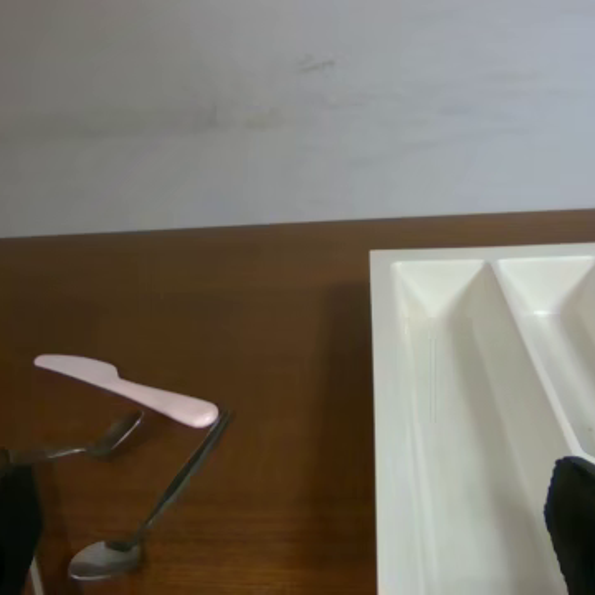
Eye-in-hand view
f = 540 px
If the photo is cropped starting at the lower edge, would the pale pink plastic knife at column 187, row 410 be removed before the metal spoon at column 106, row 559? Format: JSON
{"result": "no"}
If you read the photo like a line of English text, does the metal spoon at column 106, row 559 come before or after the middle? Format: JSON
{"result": "before"}
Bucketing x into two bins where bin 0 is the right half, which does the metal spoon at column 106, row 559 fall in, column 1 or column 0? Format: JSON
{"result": "column 1"}
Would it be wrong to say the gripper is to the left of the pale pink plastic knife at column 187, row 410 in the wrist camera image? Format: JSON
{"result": "yes"}
